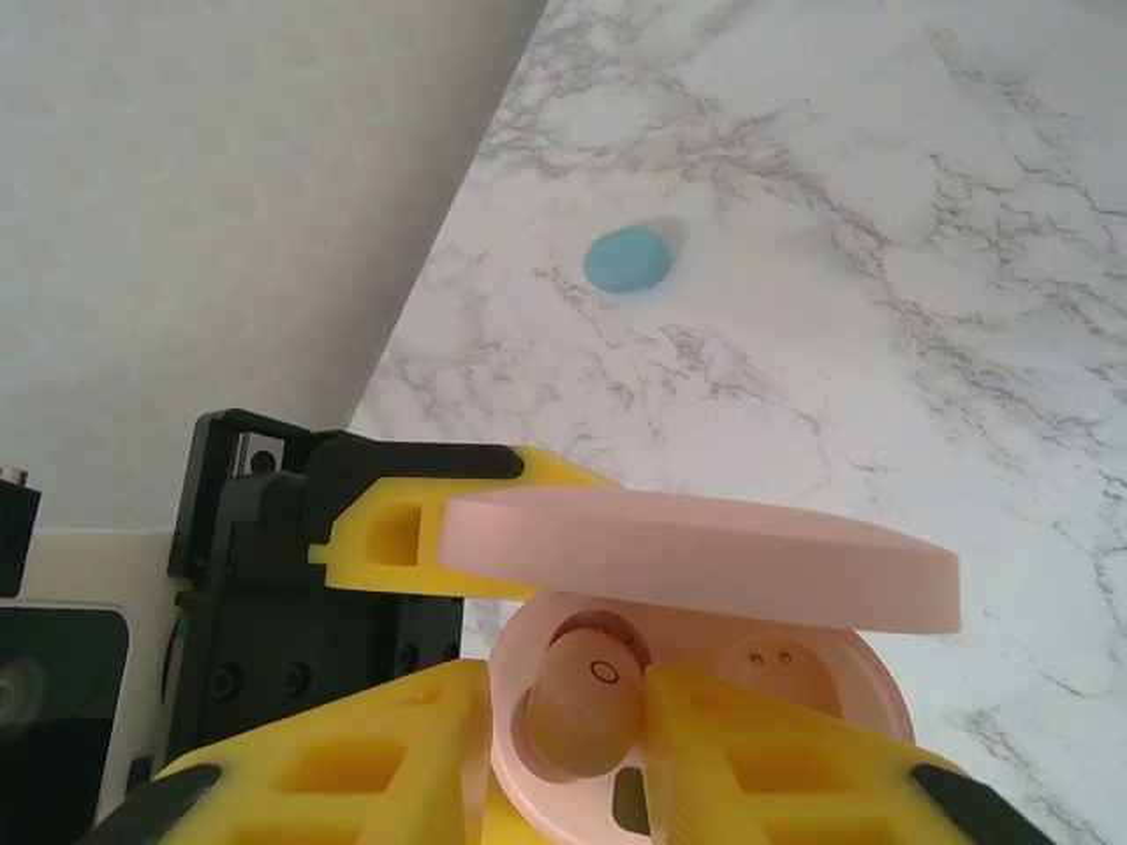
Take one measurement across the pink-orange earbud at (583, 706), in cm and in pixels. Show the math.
Actual span ≈ 1.9 cm
Opposite edges: (583, 629), (583, 777)
Apparent span = 777 − 629 = 148 px
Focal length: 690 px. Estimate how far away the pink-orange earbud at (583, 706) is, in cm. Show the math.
Distance = focal length × actual span / apparent span = 690 × 1.9 / 148 = 8.9 cm
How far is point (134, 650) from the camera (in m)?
0.12
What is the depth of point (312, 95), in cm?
58.8
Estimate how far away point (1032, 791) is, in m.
0.30
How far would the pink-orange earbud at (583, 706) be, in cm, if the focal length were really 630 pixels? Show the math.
Distance = focal length × actual span / apparent span = 630 × 1.9 / 148 = 8.1 cm
